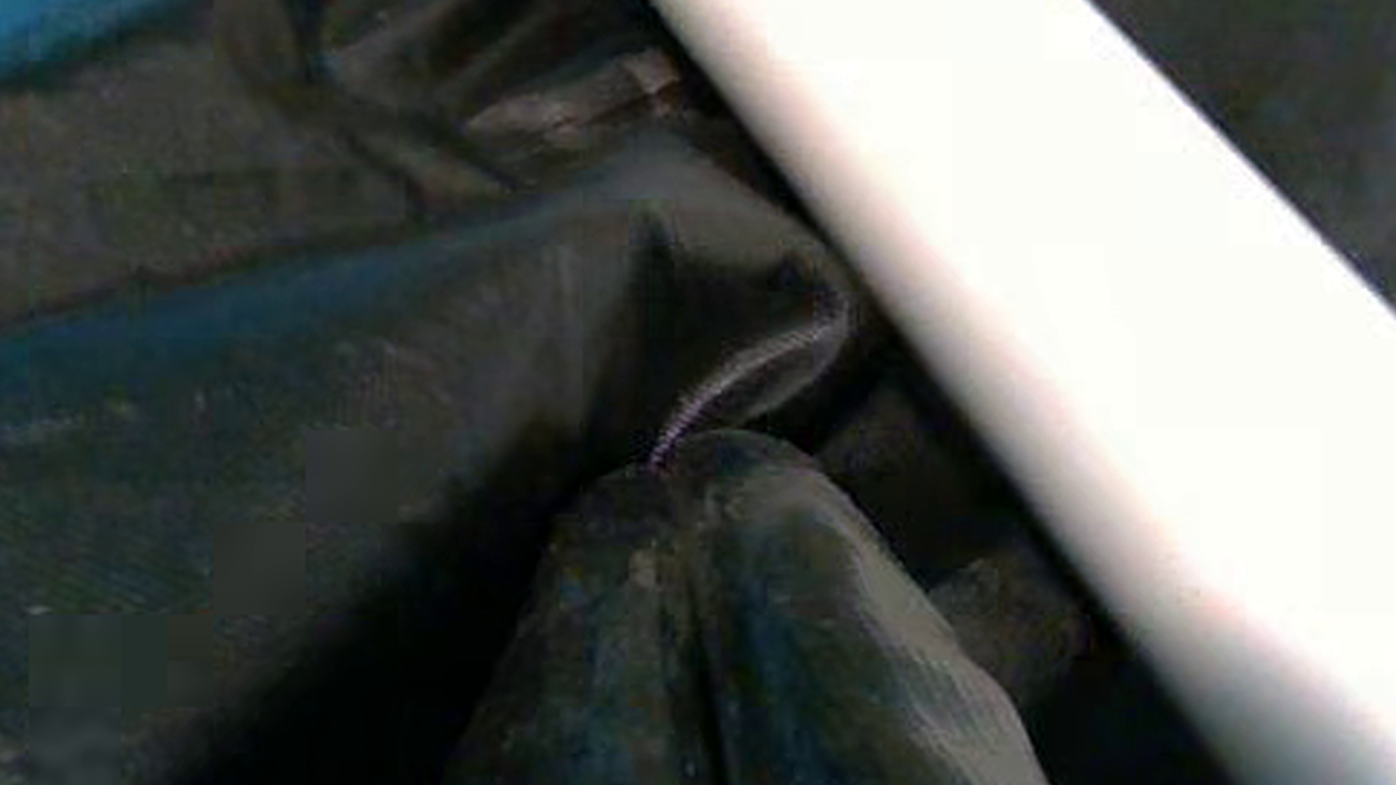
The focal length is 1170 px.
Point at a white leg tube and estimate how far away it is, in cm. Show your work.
Location: (1258, 463)
Edge pixels: (941, 377), (1228, 144)
Size in the image = √((1228 - 941)² + (377 - 144)²) = 370 px
Physical size ≈ 2.6 cm
Depth = focal length · physical size / size in the image = 1170 · 2.6 / 370 = 8.2 cm
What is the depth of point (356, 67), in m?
0.117
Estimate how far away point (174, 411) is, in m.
0.076
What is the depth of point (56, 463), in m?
0.074
